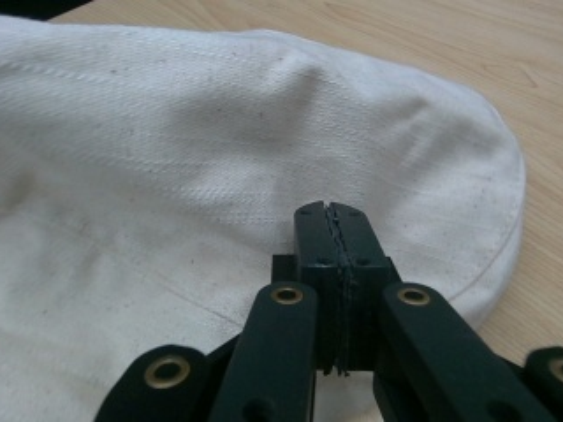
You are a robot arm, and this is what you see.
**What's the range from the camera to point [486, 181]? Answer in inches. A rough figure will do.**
6 in

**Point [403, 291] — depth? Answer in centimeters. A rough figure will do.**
8 cm

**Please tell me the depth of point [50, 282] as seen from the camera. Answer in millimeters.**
132 mm

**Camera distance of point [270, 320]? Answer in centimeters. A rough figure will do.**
7 cm

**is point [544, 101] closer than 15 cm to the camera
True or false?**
false

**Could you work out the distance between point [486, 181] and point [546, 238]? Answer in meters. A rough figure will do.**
0.03 m

